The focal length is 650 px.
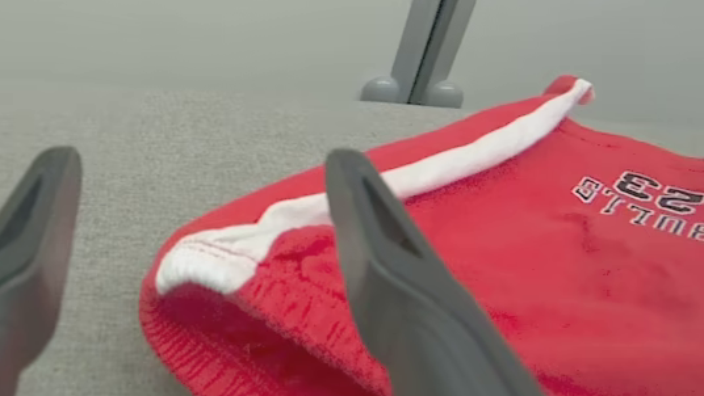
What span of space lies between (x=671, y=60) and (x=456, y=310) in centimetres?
79.0

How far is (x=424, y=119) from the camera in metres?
0.387

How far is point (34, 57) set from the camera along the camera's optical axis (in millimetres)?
611

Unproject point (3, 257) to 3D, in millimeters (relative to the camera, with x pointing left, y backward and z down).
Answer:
(42, -74, 8)

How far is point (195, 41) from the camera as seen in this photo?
63.8 centimetres

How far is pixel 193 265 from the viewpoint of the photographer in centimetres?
16.5

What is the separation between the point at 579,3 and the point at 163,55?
1.430 ft

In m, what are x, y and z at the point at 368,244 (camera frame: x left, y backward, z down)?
(-0.002, -0.088, 0.006)

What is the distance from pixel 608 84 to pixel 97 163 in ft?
2.112

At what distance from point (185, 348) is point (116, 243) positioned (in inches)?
3.16

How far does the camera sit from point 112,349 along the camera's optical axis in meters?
0.203

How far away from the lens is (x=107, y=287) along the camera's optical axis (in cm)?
22.1

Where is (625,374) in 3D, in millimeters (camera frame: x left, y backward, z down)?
(-68, -186, 44)

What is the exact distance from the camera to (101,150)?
29.0cm

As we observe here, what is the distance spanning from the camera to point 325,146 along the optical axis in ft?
1.107

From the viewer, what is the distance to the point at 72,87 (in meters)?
0.342
